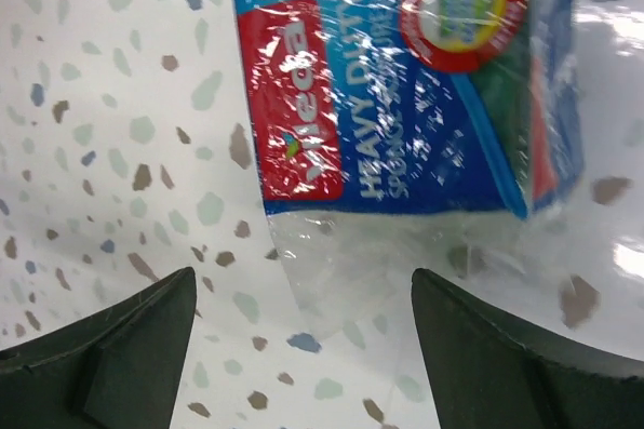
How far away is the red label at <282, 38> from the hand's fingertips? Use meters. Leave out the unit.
0.078
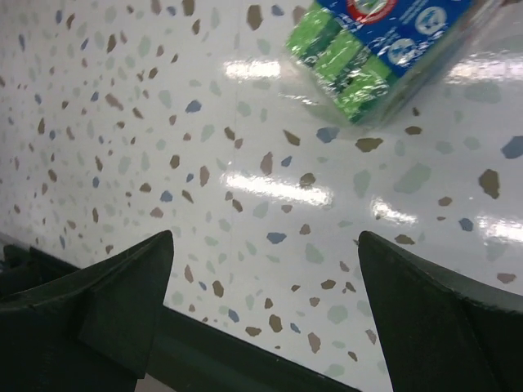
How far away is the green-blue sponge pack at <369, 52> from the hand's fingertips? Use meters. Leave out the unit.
0.106
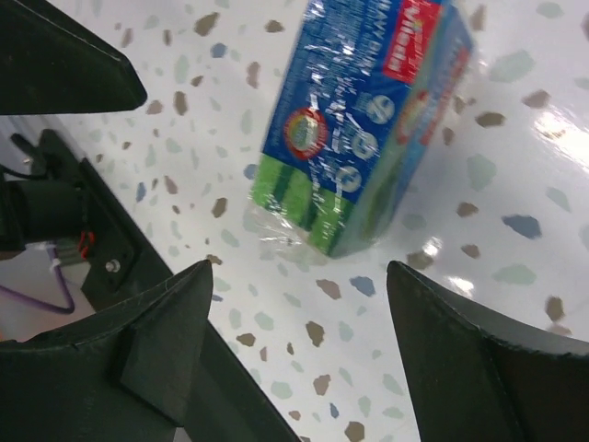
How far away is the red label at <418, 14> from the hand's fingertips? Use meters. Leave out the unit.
0.111
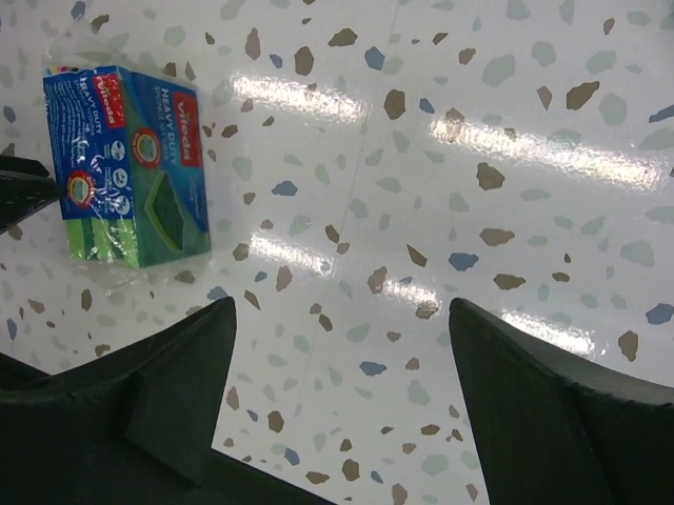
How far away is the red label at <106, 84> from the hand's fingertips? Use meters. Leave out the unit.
0.203
